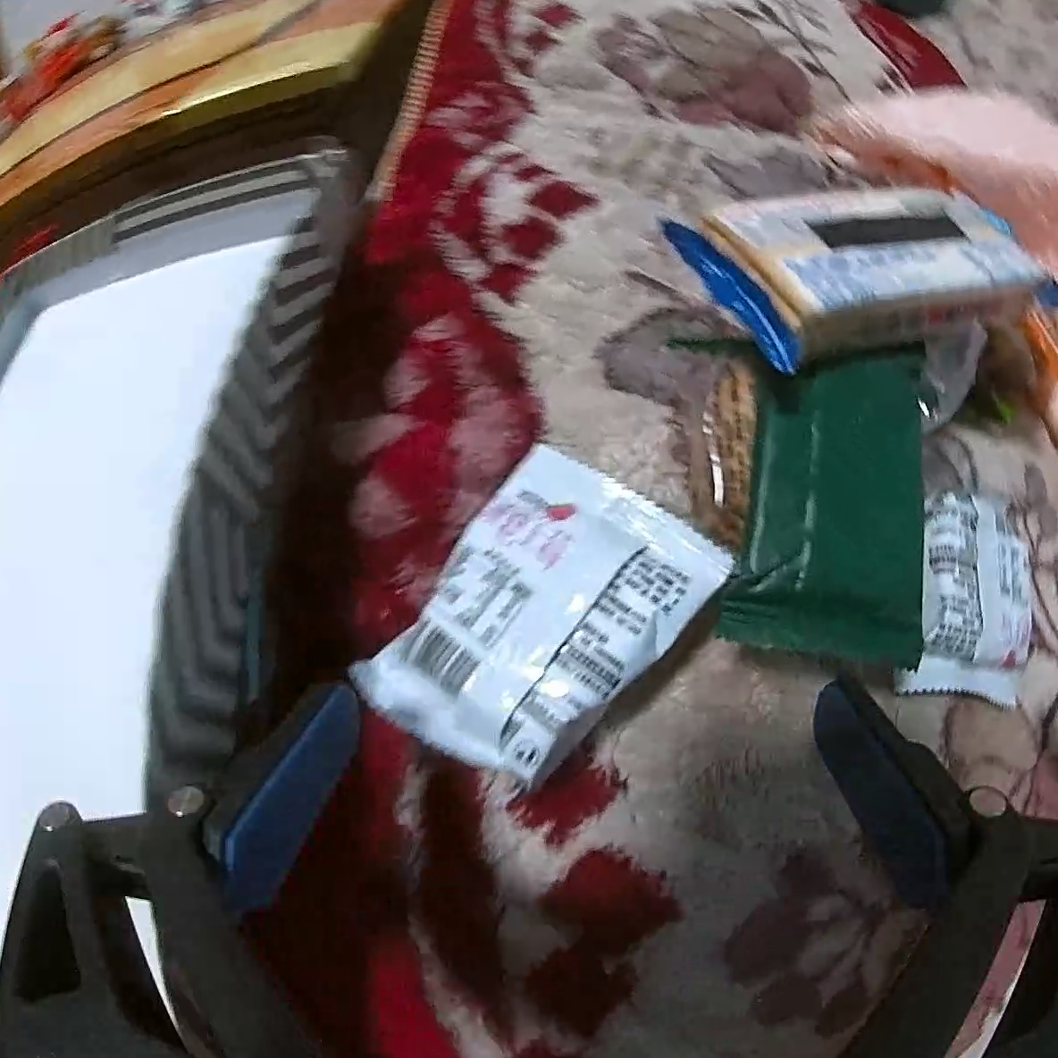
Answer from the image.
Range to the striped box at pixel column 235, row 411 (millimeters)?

The depth is 112 millimeters.

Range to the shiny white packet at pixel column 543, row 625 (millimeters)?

The depth is 121 millimeters.

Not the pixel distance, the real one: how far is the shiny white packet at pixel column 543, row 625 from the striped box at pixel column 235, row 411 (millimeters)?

Best guess: 91 millimeters.

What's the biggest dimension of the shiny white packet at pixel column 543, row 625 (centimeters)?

My estimate is 8 centimeters.

